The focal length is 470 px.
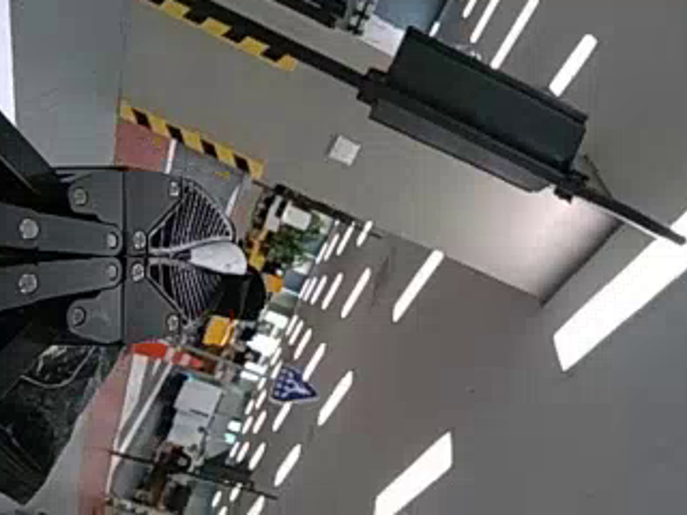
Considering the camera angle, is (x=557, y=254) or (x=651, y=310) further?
(x=557, y=254)

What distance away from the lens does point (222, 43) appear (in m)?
2.216

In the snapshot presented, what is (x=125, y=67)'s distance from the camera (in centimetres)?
235.5

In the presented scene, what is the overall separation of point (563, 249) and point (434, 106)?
1.520 m

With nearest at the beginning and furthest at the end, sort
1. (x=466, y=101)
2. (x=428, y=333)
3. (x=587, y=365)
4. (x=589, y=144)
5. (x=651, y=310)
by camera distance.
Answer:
(x=466, y=101) → (x=651, y=310) → (x=587, y=365) → (x=589, y=144) → (x=428, y=333)

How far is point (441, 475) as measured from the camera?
3180 mm

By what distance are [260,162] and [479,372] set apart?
2065mm

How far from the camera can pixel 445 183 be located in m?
2.460

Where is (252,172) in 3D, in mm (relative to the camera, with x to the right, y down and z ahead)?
(-496, -469, 2604)

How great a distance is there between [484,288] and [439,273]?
1040 millimetres

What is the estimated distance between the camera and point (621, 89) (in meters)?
2.974

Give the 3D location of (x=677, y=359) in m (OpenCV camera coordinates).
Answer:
(1.344, 0.412, 1.764)

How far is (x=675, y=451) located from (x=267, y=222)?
8842 mm

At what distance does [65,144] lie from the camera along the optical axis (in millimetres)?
2177

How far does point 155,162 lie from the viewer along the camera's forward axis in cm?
292.7

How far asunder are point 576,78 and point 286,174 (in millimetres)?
2675

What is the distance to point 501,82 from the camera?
1.514 metres

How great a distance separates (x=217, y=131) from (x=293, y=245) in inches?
302.69

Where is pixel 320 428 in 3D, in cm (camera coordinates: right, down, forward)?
(-28.3, 226.5, 618.7)

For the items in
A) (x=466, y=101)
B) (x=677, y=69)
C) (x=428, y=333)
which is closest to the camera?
(x=466, y=101)

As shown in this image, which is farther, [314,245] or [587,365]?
[314,245]

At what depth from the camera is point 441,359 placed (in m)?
3.923

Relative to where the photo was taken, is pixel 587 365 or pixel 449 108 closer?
pixel 449 108
